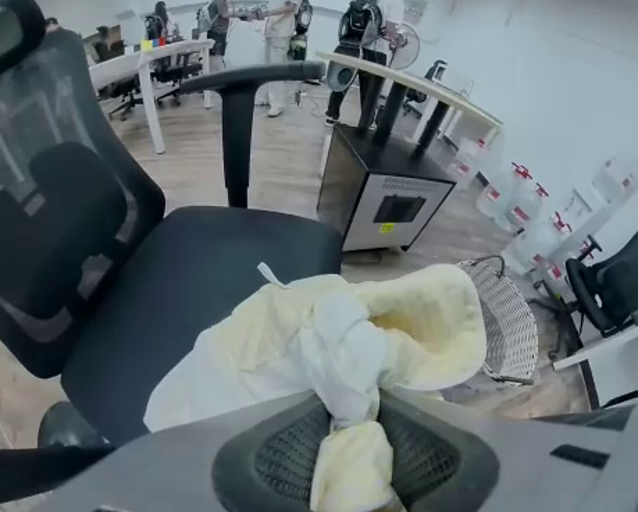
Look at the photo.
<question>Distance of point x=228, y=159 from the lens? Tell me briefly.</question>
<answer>Point x=228, y=159 sits 0.456 metres from the camera.</answer>
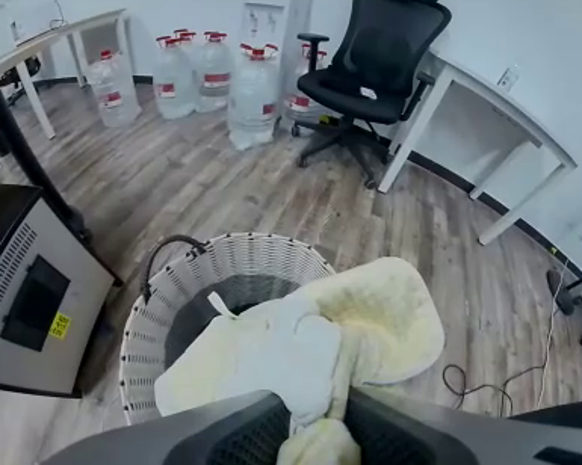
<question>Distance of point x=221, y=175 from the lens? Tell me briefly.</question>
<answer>Point x=221, y=175 sits 1.375 metres from the camera.</answer>
